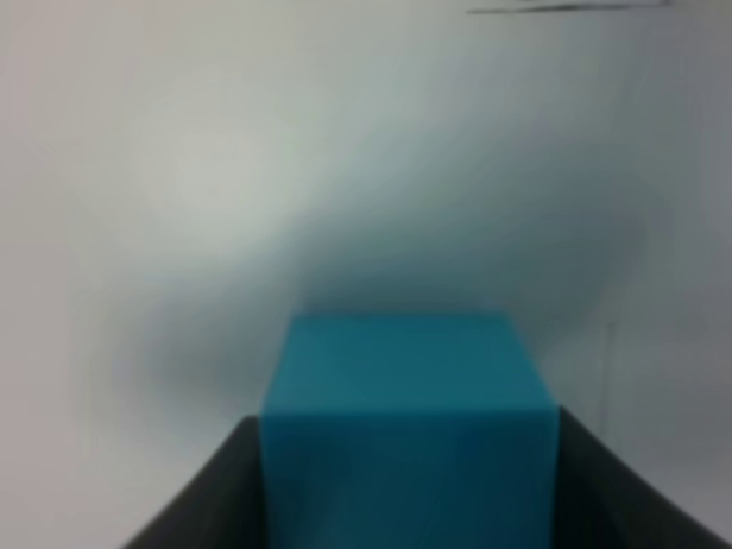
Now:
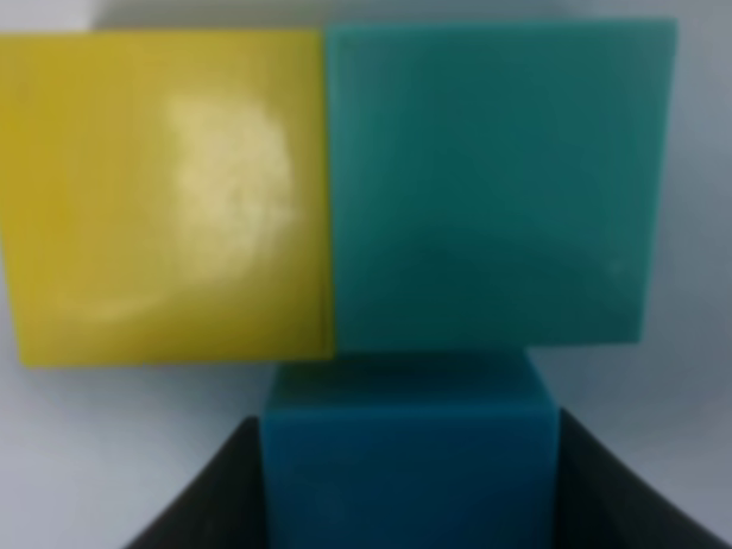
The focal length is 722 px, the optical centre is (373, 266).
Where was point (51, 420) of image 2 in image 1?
out of view
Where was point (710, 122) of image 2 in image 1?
out of view
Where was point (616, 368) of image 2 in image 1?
out of view
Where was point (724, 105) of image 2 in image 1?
out of view
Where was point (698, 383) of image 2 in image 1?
out of view
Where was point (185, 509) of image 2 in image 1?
on the gripper
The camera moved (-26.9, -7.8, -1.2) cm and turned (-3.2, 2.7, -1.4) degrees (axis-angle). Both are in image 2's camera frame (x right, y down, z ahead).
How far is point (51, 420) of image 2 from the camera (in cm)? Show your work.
Same point in image 1: out of view, so can't triangulate
Estimated depth ≈ 13.4 cm
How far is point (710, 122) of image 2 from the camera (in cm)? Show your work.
Same point in image 1: out of view, so can't triangulate
Estimated depth ≈ 12.2 cm
